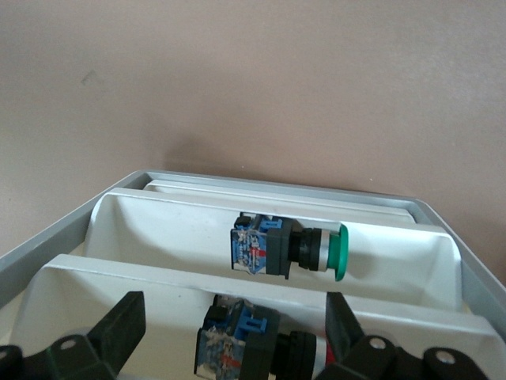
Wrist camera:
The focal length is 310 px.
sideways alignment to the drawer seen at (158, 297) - 0.045 m to the left.
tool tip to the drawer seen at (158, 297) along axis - 0.009 m.
